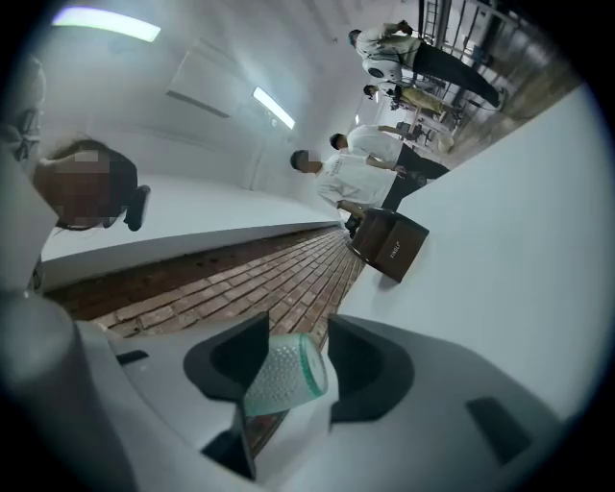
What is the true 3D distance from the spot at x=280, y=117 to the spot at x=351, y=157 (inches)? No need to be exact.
75 in
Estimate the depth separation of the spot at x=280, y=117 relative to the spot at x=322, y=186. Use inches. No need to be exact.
34 in
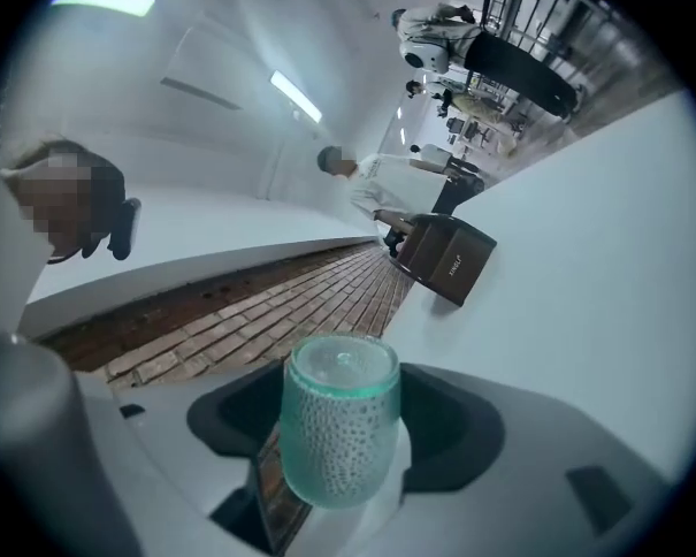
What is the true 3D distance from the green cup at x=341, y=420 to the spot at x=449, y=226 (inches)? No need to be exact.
10 in
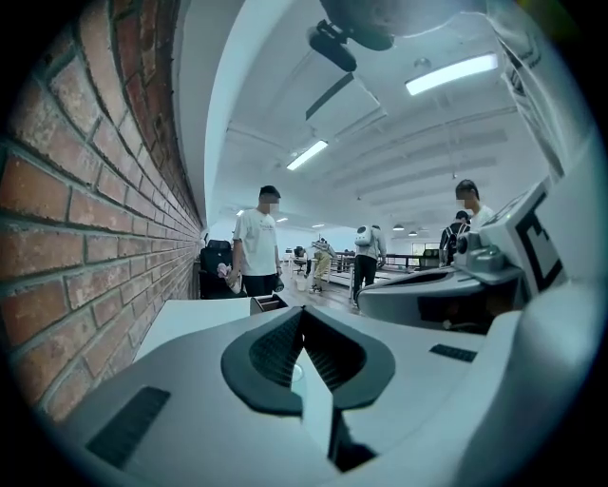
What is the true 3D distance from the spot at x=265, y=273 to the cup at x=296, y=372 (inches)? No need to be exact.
40 in
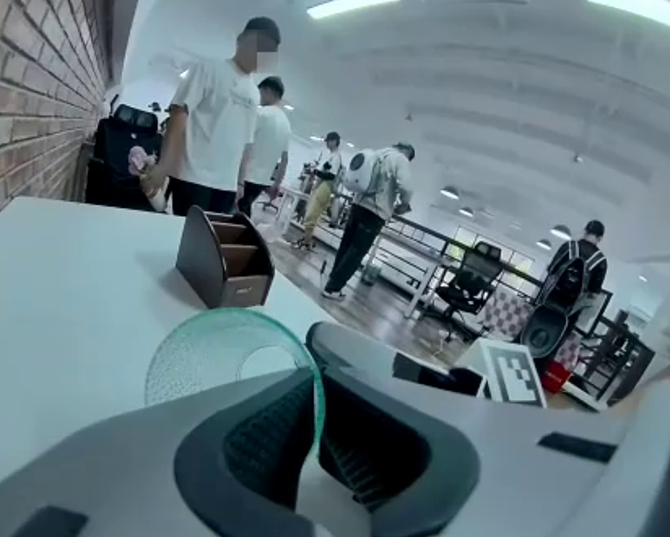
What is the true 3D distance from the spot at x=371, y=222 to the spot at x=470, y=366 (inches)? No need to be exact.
87 in
